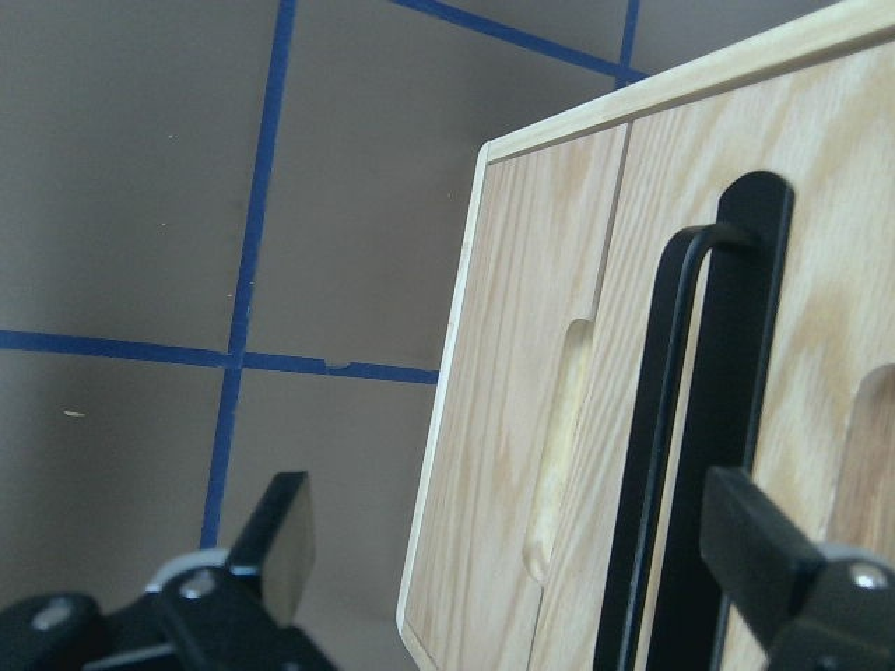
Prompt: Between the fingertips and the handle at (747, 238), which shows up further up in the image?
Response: The handle at (747, 238)

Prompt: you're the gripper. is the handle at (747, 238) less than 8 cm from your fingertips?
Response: Nope

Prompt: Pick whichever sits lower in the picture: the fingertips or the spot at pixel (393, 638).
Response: The spot at pixel (393, 638)

